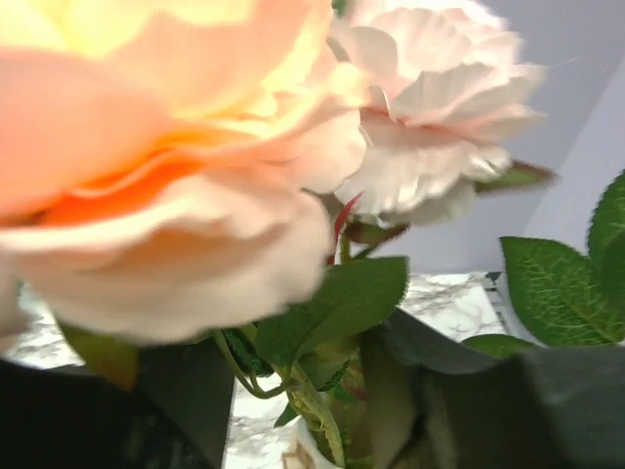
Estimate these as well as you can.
1. How much distance separates the camera from the point at 436,168?
1. 95 millimeters
2. 65 millimeters
1
2. When you look at this picture and think about how far things are from the camera, which would you say is nearer, the point at 366,341 or the point at 196,264?
1. the point at 196,264
2. the point at 366,341
1
3. How far off is the point at 442,133 from whoever took this picture?
1. 165 millimeters
2. 279 millimeters
3. 57 millimeters
4. 97 millimeters
4
4. Which object lies further away from the lens, the point at 414,195 or the point at 239,405?
1. the point at 414,195
2. the point at 239,405
2
5. Find the depth of the point at 575,205.
1. 205 millimeters
2. 317 millimeters
3. 758 millimeters
4. 490 millimeters
4
6. Can you measure the point at 196,264 to the point at 414,195?
1. 56 millimeters
2. 38 millimeters
1
7. What's the distance between the point at 239,405 and the point at 436,168?
1. 447 millimeters
2. 670 millimeters
3. 298 millimeters
4. 1004 millimeters
1
